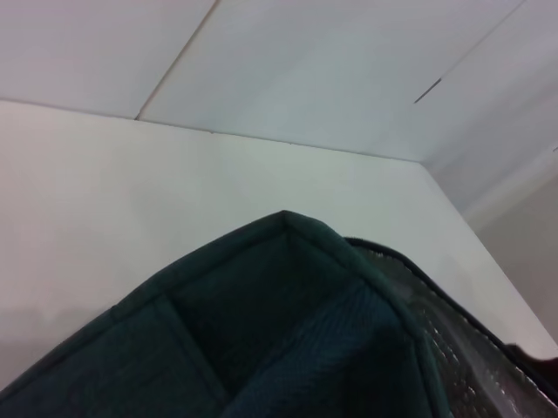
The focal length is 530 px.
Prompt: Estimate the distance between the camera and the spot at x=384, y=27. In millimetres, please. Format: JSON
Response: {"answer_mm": 522}

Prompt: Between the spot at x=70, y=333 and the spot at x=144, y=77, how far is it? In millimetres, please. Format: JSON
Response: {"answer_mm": 215}

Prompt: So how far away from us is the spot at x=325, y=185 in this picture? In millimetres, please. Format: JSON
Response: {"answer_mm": 635}

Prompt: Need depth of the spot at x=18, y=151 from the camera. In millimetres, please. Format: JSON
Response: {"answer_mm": 366}

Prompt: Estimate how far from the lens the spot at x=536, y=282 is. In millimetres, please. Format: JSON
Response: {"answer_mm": 1560}

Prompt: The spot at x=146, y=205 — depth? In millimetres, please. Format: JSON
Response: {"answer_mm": 416}

